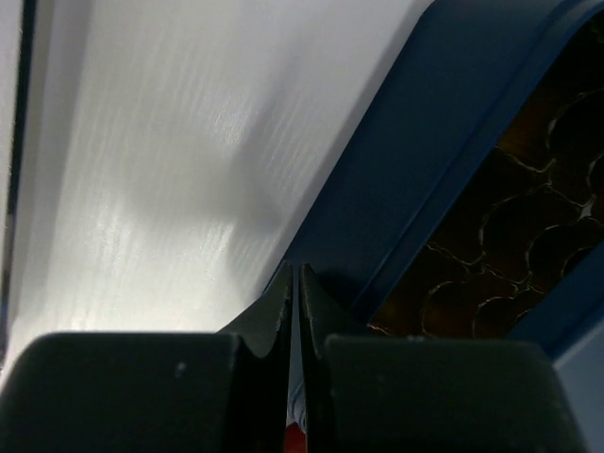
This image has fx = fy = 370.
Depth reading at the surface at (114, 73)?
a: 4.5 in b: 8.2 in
a
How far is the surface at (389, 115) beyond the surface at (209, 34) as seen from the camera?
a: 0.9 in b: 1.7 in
a
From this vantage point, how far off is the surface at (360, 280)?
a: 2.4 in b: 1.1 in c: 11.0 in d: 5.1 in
d
